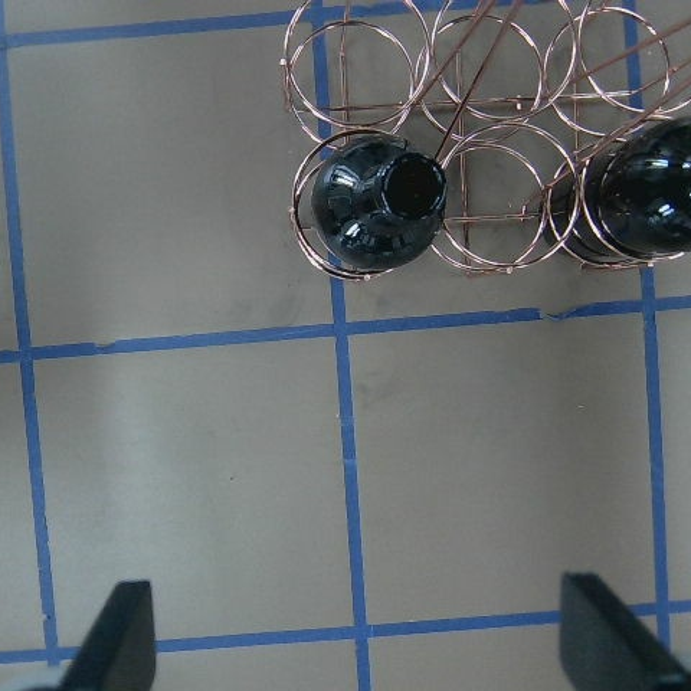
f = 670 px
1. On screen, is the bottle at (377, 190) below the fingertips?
No.
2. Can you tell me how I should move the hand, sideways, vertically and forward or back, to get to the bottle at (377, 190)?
Right by 0.018 m; up by 0.107 m; forward by 0.116 m.
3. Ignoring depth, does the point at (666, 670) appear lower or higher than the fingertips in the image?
Lower.
